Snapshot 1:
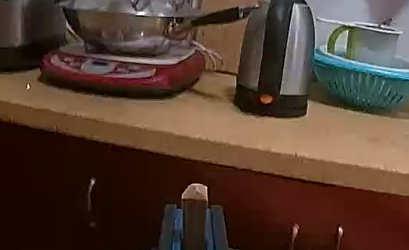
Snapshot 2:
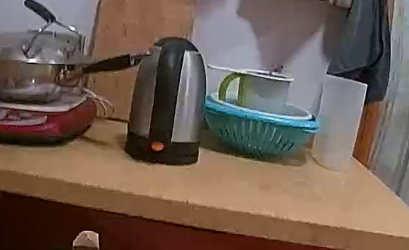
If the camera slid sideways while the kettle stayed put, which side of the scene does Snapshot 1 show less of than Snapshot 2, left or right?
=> Right
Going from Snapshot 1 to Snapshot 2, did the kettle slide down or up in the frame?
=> Down
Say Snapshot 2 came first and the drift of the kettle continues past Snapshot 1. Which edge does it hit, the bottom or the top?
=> The top
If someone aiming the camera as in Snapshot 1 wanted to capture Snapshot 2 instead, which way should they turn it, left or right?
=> Right
